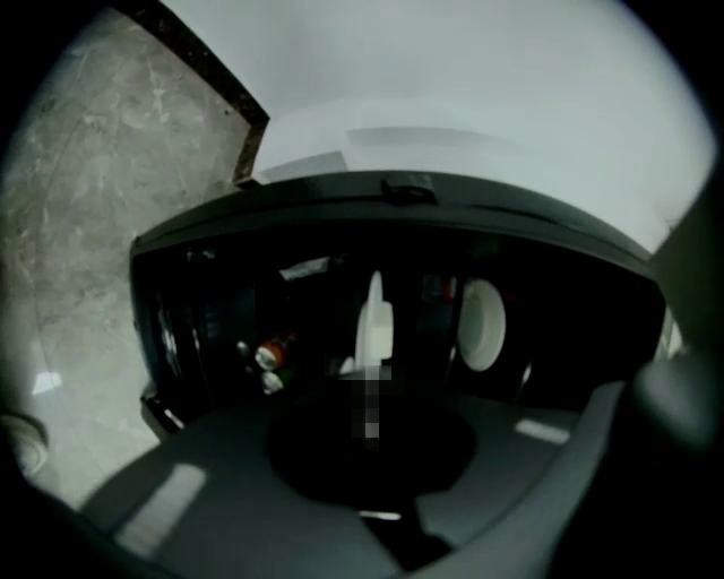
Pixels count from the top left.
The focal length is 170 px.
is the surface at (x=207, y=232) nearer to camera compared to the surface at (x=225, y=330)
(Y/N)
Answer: Y
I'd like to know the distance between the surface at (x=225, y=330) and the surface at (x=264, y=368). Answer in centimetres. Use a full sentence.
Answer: The surface at (x=225, y=330) and the surface at (x=264, y=368) sit about 14.4 cm from each other.
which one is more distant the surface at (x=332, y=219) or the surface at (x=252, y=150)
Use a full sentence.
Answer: When the surface at (x=332, y=219) and the surface at (x=252, y=150) are compared by camera distance, the farther is the surface at (x=252, y=150).
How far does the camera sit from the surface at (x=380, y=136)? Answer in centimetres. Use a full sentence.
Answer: The surface at (x=380, y=136) has a depth from the camera of 41.2 cm.
